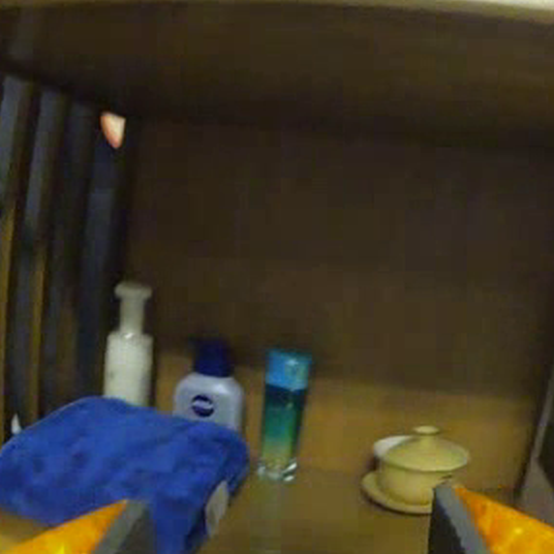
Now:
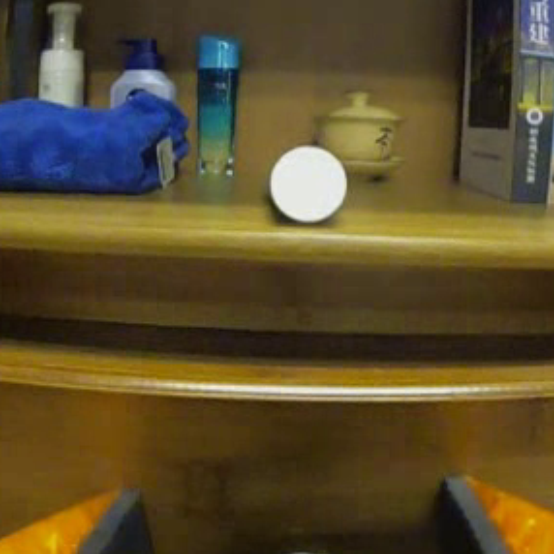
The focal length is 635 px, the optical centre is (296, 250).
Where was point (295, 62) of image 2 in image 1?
[368, 370]
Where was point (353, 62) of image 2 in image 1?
[430, 373]
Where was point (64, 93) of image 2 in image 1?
[130, 386]
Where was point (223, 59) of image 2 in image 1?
[292, 377]
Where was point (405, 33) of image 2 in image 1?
[492, 336]
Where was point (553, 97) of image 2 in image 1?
out of view
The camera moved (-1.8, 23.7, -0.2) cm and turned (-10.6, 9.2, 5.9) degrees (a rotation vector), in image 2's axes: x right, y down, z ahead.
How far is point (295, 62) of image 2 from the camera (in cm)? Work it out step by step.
Match in image 1: (368, 370)
Lens distortion: too large to triangulate
Estimated depth ≈ 63.7 cm
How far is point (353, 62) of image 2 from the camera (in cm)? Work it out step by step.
Match in image 1: (430, 373)
Lens distortion: too large to triangulate
Estimated depth ≈ 63.6 cm
